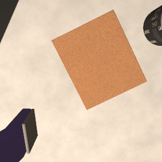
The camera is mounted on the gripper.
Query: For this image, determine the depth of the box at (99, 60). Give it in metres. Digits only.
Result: 0.349
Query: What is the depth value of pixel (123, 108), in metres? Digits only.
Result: 0.386
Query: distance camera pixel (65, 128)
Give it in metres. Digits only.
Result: 0.405
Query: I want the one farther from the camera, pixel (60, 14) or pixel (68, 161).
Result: pixel (68, 161)
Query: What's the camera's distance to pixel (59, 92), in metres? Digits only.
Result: 0.391
